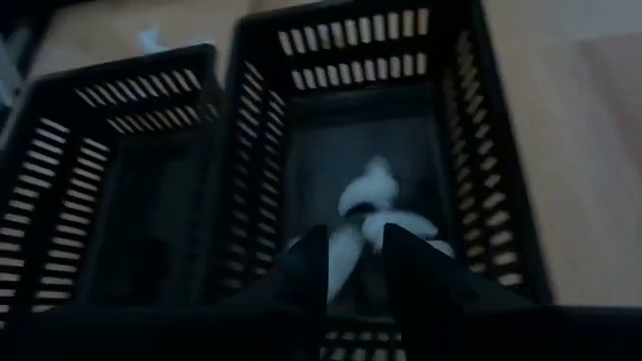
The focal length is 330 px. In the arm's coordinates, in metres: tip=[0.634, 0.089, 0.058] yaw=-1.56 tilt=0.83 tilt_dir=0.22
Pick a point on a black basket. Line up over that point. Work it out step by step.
Black basket: at (107, 136)
Where the gripper would land: (368, 265)
Gap right in the image ≈ -0.154 m
Gap up in the image ≈ 0.082 m
Image right, in the arm's axes = (cos(yaw), sin(yaw)) = (cos(-1.56), sin(-1.56)) = (0.011, -1.000)
Image up, in the arm's axes = (-sin(yaw), cos(yaw)) = (1.000, 0.011)
Move = gap right · image right + gap up · image up = -0.154 · (0.011, -1.000) + 0.082 · (1.000, 0.011) = (0.080, 0.155) m
New position = tip + move = (0.634, 0.089) + (0.080, 0.155) = (0.714, 0.244) m
Length of the move = √(0.080² + 0.155²) = 0.174 m
Lined up before moving (within 0.02 m)? 0.174 ≥ 0.02, so no
